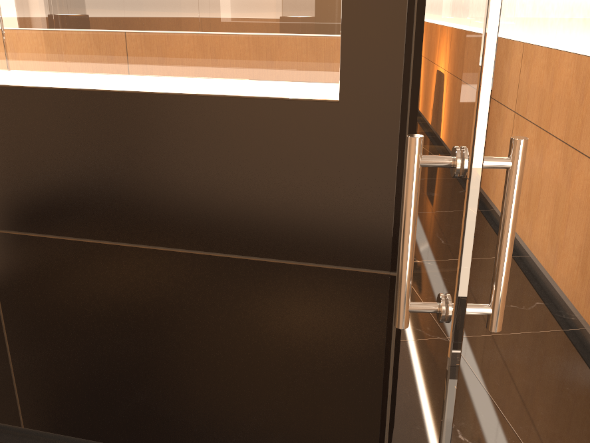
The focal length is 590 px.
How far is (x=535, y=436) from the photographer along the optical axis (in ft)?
8.15

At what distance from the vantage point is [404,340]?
1420 millimetres

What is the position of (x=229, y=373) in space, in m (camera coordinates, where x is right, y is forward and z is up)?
(-0.23, 2.10, -0.54)

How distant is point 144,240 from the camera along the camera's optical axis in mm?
2001

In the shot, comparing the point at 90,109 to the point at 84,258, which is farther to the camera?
the point at 84,258

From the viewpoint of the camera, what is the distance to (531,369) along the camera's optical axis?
2940 millimetres

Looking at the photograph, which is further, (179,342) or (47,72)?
(179,342)

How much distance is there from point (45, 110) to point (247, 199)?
2.38 feet

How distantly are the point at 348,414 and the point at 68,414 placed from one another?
1.14 meters

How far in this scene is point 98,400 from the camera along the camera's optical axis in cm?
230

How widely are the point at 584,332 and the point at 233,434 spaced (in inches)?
84.4

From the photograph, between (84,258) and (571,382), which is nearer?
(84,258)

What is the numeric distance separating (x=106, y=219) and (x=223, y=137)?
53 cm

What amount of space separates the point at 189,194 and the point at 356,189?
539mm

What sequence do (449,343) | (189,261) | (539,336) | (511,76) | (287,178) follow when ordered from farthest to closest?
(511,76)
(539,336)
(189,261)
(287,178)
(449,343)

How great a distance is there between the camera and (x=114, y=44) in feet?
5.89

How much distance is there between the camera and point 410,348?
1.33 m

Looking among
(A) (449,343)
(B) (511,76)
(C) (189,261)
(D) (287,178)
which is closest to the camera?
(A) (449,343)

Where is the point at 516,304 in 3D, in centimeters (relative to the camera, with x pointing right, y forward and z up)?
(135, 357, -51)

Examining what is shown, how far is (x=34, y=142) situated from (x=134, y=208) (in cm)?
40

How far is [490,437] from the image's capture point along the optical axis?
2481mm

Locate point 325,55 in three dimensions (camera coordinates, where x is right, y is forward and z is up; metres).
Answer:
(0.09, 1.65, 0.46)

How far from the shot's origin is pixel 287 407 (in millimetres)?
2088
